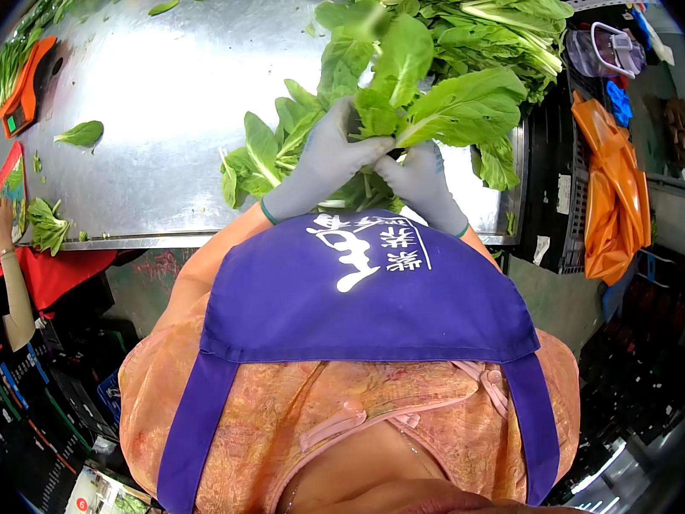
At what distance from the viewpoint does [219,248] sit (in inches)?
12.03

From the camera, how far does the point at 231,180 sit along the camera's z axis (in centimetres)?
40.6

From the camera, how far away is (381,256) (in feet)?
0.74

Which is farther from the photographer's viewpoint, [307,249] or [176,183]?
[176,183]

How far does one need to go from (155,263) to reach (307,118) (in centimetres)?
140.1

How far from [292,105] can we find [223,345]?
0.35 meters

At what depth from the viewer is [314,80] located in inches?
15.13

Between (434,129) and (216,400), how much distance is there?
0.29 m

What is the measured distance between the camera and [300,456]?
0.11m

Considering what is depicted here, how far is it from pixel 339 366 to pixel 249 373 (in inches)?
2.34

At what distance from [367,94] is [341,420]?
0.936 ft

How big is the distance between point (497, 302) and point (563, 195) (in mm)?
376

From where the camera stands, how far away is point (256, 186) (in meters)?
0.41

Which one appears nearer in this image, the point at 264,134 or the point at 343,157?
the point at 343,157

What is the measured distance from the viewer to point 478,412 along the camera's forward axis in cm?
13.3

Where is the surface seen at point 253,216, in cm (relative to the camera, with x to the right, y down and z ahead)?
(-10.5, -4.8, 29.8)

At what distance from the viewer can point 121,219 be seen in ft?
1.33

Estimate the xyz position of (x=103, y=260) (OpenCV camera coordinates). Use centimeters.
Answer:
(-91.8, 1.7, 69.9)

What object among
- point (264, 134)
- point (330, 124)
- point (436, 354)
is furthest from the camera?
point (264, 134)

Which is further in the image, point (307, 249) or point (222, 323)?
point (307, 249)

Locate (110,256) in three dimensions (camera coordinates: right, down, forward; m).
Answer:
(-0.880, -0.001, 0.709)

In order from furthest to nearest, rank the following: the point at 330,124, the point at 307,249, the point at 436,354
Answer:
the point at 330,124
the point at 307,249
the point at 436,354

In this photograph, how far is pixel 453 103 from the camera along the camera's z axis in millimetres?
191
